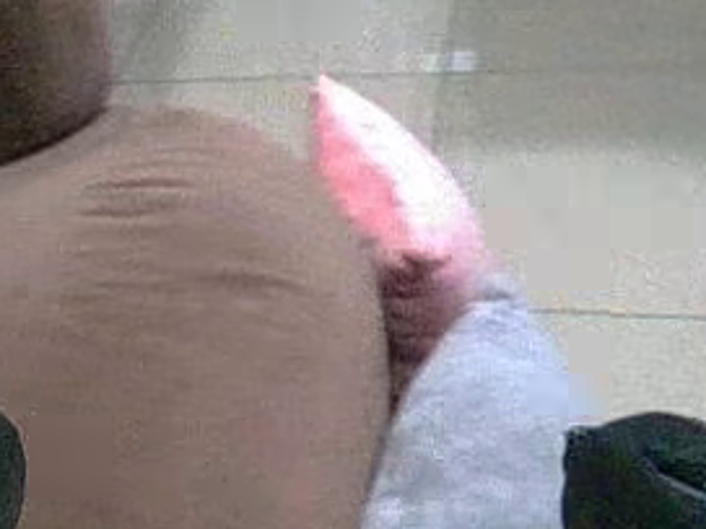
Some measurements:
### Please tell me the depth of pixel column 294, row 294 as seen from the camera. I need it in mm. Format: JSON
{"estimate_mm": 714}

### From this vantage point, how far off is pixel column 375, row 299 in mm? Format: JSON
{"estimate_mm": 765}

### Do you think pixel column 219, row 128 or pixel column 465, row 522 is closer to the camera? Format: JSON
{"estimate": "pixel column 465, row 522"}

